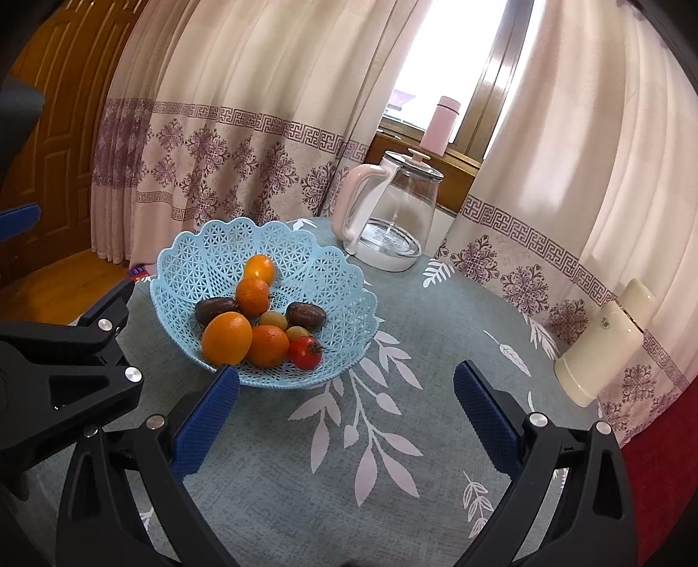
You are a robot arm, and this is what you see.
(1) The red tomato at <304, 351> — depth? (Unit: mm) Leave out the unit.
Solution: 212
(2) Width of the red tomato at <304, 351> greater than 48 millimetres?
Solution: No.
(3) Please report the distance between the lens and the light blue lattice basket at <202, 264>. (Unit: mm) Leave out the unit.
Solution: 257
